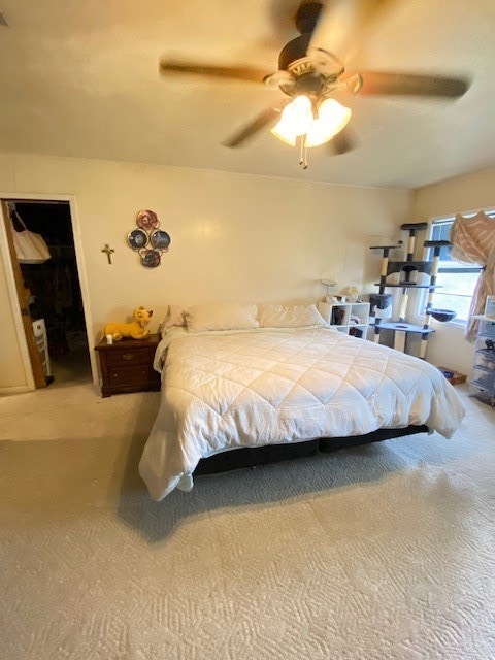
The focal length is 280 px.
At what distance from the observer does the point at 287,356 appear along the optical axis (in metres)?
2.15

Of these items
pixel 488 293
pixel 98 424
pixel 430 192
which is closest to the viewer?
pixel 98 424

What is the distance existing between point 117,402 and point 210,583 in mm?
1978

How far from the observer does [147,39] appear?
1317mm

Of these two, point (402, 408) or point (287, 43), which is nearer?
point (287, 43)

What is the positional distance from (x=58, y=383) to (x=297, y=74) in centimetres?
356

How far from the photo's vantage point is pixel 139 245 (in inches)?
122

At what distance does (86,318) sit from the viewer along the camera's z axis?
313 cm

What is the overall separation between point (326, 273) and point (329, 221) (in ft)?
2.18

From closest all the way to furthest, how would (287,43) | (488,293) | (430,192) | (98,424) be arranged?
1. (287,43)
2. (98,424)
3. (488,293)
4. (430,192)

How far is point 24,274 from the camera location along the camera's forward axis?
4473mm

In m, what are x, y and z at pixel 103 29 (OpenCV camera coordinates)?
(-0.64, -1.33, 1.26)

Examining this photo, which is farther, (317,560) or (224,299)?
(224,299)

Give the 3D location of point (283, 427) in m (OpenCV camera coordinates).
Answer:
(0.19, 0.53, 1.54)

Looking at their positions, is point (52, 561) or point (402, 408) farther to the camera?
point (402, 408)

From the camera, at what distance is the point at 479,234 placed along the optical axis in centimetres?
300

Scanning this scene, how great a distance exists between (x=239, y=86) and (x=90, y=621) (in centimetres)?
260

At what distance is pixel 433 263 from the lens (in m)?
3.55

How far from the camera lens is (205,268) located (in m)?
3.36

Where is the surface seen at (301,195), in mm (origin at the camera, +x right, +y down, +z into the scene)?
(668, -1661, 3516)

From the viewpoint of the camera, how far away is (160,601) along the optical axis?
1.14m

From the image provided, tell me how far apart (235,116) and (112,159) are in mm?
1559

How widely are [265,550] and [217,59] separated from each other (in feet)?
7.97
